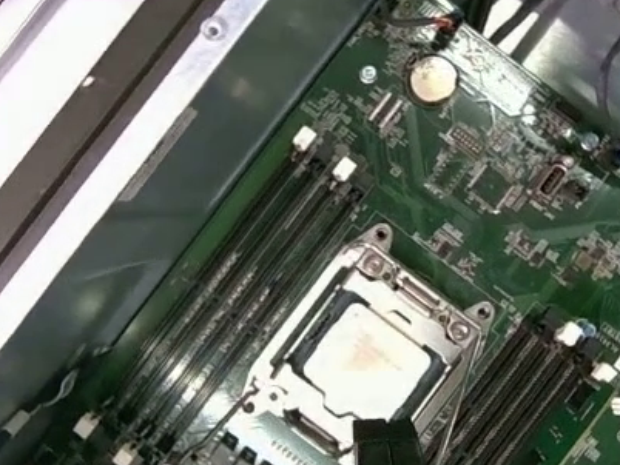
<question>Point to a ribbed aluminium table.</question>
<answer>no ribbed aluminium table in this image</answer>
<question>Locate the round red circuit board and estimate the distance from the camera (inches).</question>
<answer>no round red circuit board in this image</answer>
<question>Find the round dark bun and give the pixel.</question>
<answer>no round dark bun in view</answer>
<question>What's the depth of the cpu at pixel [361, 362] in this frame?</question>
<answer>10.2 in</answer>
